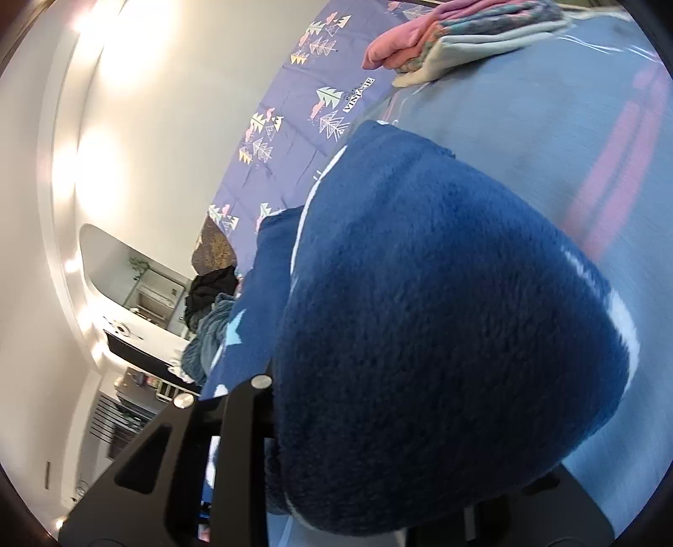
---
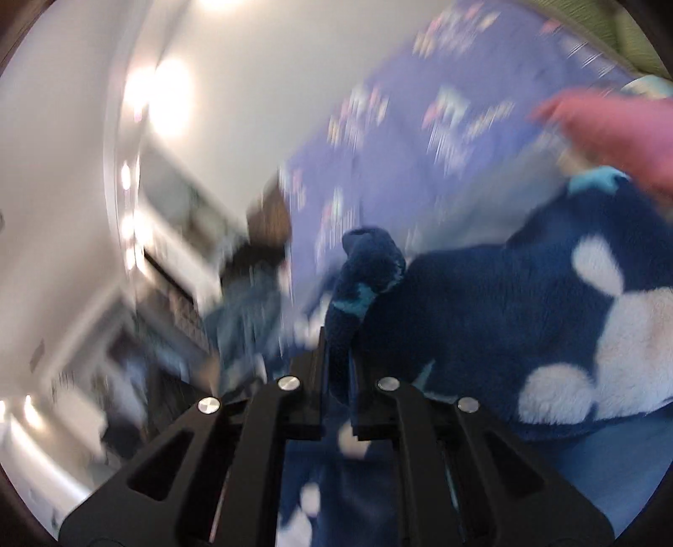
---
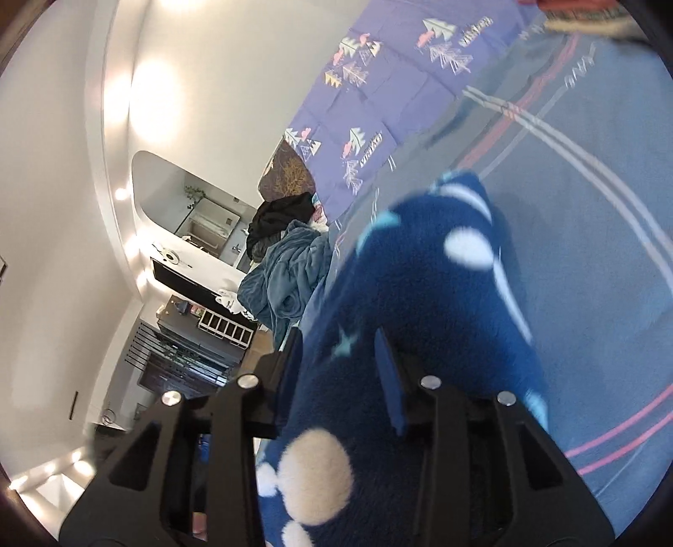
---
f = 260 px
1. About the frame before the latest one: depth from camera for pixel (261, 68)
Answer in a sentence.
The range from the camera to pixel (261, 68) is 1.10 m.
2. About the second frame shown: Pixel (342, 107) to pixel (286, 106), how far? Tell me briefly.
Straight-line distance, pixel (342, 107) to pixel (286, 106): 0.36 m.
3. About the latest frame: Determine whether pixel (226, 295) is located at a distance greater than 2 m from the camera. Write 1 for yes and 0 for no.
1
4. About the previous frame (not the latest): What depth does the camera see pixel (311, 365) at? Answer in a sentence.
In camera coordinates, pixel (311, 365) has a depth of 0.09 m.
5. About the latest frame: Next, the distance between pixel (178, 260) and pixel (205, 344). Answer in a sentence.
Pixel (178, 260) and pixel (205, 344) sit about 1.73 m from each other.
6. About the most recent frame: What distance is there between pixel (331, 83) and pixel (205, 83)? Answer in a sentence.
The real-world distance between pixel (331, 83) and pixel (205, 83) is approximately 0.89 m.
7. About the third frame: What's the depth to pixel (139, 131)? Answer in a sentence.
Pixel (139, 131) is at a depth of 1.52 m.
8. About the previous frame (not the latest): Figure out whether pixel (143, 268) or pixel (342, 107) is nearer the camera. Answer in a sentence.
Of pixel (342, 107) and pixel (143, 268), the shallower in depth is pixel (342, 107).
